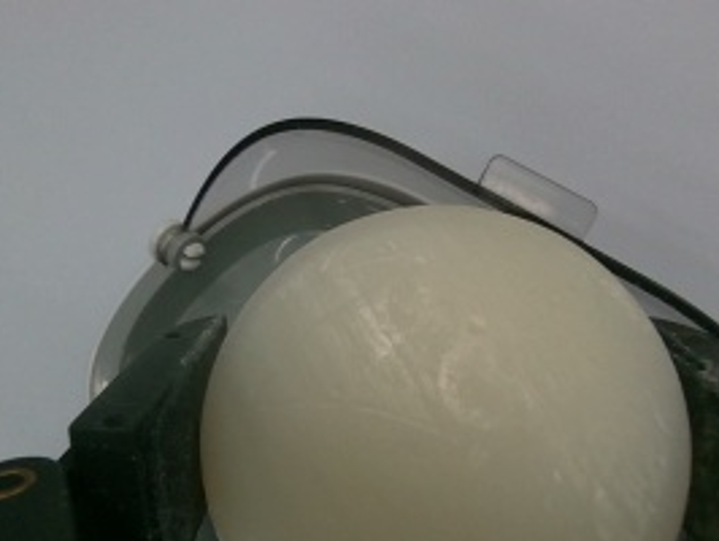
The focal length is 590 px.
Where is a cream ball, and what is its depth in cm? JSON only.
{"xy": [444, 434], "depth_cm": 7.0}
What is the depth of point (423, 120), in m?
0.182
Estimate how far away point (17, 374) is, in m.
0.179
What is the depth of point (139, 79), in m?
0.205
